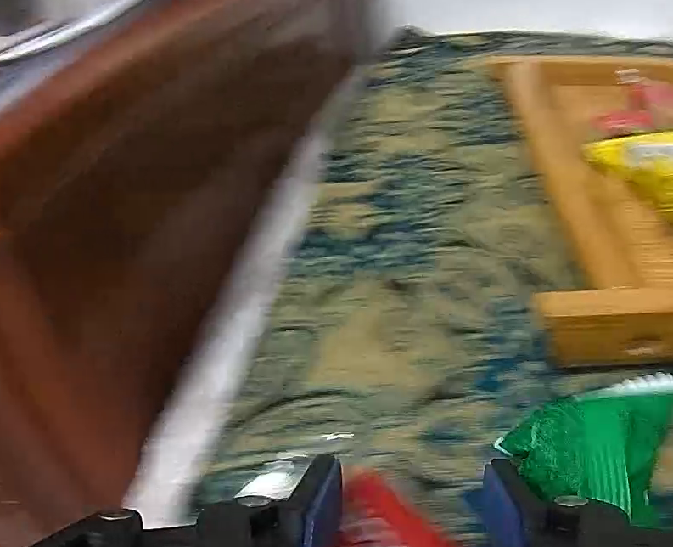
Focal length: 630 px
- Q: distance between pixel (482, 348) and pixel (528, 375) in cm? Just the number.
= 2.1
- Find the patterned cloth and give the pixel. Not visible? Then just say 'NOT_FOUND'.
= (422, 228)
- Locate the brown wooden cabinet with one point. Not visible? Then just say 'NOT_FOUND'.
= (24, 228)
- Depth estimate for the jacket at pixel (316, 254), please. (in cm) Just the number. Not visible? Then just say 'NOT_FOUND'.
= NOT_FOUND
